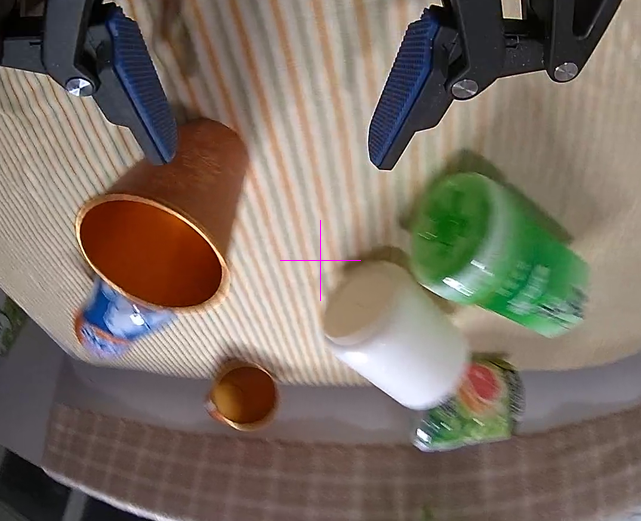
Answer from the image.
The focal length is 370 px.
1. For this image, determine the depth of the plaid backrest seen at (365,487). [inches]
13.7 inches
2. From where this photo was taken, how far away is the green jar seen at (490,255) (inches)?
6.0 inches
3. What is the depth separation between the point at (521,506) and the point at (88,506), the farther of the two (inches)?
28.5 inches
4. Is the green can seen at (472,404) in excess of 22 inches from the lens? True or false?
false
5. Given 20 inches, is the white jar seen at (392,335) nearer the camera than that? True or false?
true
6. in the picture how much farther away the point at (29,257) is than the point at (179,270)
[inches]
4.5 inches
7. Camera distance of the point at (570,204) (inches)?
7.8 inches
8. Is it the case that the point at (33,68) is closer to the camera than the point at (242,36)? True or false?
true
